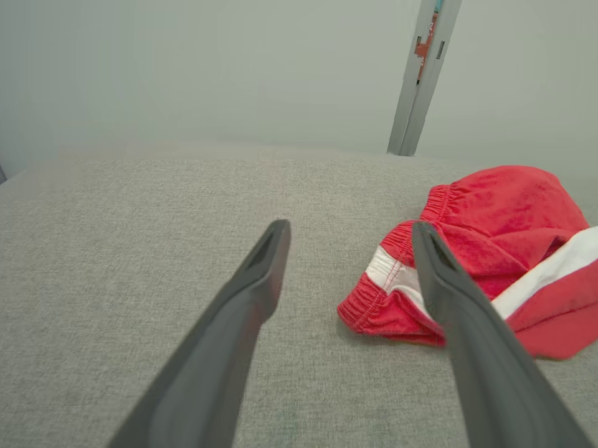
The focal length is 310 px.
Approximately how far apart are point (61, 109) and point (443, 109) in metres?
0.871

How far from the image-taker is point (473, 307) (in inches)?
2.68

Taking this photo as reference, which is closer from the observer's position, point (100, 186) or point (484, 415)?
point (484, 415)

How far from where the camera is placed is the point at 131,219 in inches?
11.20

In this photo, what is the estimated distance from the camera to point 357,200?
0.318m

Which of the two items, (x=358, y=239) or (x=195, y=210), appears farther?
(x=195, y=210)

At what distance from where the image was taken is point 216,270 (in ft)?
0.783

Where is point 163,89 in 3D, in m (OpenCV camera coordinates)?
(-0.292, -0.294, 0.682)

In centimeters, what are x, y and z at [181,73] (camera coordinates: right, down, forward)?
(-24.6, -31.9, 66.0)

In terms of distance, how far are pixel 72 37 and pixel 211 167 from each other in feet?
1.756

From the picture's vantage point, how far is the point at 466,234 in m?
0.203

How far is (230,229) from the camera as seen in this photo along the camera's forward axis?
0.274m

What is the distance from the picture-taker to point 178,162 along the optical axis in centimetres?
37.4

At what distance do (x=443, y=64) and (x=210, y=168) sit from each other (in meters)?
0.554

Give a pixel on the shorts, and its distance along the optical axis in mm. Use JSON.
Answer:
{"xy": [517, 262], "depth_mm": 188}

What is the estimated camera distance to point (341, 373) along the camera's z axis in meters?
0.182

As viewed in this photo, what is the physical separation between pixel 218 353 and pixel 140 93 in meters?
0.771

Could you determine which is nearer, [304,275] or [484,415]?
[484,415]
